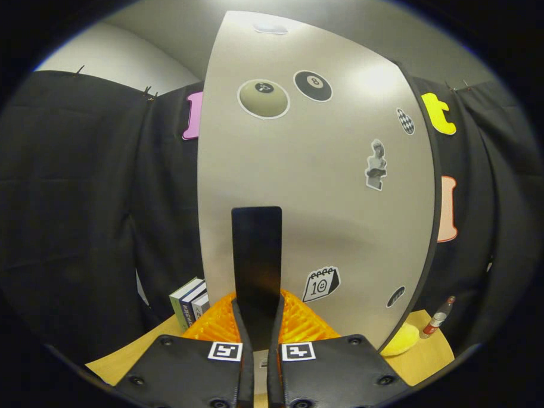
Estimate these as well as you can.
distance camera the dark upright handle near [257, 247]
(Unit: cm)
13 cm
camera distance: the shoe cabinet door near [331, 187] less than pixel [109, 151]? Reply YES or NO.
YES
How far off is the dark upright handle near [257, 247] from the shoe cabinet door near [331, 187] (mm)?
107 mm
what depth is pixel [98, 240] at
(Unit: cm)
63 cm
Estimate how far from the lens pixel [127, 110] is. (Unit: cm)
84 cm
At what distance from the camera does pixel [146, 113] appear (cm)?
94 cm
